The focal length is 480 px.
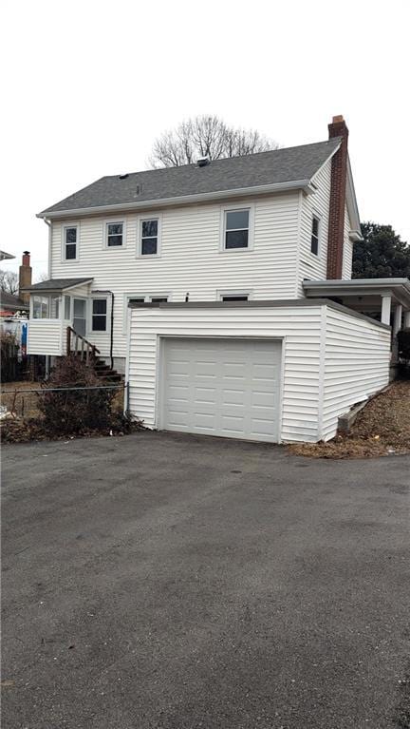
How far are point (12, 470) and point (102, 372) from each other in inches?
395

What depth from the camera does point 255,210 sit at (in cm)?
1669

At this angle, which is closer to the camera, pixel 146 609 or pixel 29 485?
pixel 146 609

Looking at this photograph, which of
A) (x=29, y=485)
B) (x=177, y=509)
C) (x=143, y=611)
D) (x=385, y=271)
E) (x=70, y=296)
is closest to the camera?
(x=143, y=611)

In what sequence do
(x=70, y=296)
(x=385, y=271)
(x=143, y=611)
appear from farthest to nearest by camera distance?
(x=385, y=271) > (x=70, y=296) > (x=143, y=611)

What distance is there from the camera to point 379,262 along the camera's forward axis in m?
38.7

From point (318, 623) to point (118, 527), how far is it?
265 centimetres

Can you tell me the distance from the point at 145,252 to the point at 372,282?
868 centimetres

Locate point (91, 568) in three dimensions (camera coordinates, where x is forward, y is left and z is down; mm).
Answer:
(4188, 992, 1784)

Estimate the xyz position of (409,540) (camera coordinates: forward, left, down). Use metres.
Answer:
(4.68, -2.00, 1.71)

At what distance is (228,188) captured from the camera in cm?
1692

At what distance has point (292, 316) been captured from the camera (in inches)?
382

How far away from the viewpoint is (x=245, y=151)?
125 ft

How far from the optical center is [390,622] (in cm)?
322

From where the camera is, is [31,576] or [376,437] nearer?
[31,576]

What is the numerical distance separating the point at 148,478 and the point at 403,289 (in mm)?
13052

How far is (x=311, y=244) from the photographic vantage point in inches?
680

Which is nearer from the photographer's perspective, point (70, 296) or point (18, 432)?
point (18, 432)

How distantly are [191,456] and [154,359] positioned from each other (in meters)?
3.30

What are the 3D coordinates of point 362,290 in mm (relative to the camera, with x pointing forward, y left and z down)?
(16375, -5370, -2531)

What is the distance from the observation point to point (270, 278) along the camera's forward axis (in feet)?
53.7

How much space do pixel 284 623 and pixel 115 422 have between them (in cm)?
827

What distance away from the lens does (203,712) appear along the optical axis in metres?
2.43
